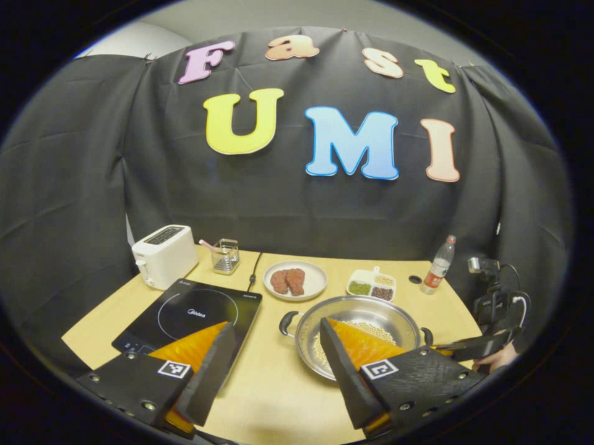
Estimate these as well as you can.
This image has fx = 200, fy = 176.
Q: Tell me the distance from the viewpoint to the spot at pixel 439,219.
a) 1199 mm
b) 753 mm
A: b
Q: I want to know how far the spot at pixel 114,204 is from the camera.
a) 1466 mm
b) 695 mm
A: b
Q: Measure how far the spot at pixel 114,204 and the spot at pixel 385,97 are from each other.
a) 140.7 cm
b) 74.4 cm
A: a
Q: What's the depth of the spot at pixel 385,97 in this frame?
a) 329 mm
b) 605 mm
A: b
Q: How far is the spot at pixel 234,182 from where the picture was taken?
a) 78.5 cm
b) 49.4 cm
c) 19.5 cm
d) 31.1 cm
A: a
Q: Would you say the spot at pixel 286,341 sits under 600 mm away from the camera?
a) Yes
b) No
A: a
